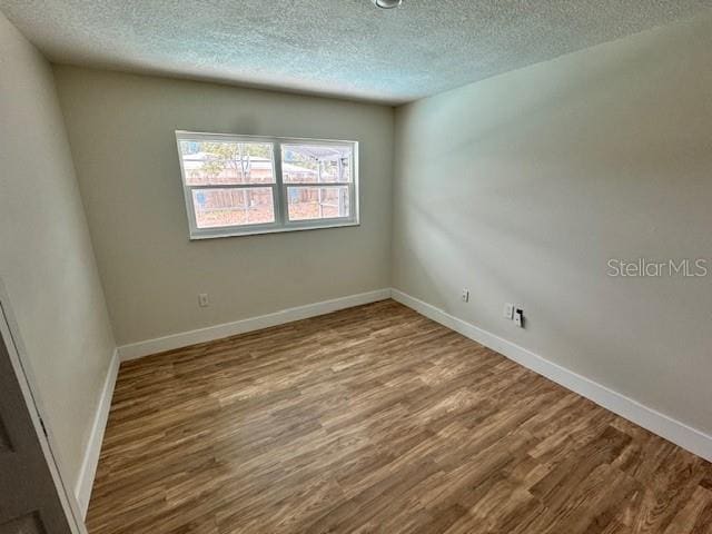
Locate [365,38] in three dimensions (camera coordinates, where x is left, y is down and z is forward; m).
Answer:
(-0.05, -1.27, 1.79)

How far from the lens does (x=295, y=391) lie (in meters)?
2.35

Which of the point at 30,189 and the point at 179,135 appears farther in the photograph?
the point at 179,135

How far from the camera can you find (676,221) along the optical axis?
1.73 meters

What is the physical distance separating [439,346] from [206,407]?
196cm

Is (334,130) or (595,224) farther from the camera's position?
(334,130)

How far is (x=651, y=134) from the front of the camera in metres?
1.76

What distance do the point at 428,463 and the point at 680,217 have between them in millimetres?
1882

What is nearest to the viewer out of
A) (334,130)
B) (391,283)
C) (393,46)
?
(393,46)

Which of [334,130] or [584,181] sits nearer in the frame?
[584,181]

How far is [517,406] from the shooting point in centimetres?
217

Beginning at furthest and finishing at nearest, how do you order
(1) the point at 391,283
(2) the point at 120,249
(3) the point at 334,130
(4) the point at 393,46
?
(1) the point at 391,283
(3) the point at 334,130
(2) the point at 120,249
(4) the point at 393,46

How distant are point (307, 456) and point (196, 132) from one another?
258cm

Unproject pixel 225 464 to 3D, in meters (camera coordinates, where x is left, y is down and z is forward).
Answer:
(0.71, 1.07, 1.75)

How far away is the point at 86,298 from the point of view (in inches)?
83.4

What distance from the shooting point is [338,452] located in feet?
5.98

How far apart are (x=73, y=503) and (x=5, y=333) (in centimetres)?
60

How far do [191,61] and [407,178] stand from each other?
7.29 feet

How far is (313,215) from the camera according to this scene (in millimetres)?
3467

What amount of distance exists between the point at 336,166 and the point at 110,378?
9.04ft

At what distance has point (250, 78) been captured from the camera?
2.51 metres

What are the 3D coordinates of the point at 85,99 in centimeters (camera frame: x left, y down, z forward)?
(192, -118, 228)

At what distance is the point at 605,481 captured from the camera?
1.63 metres
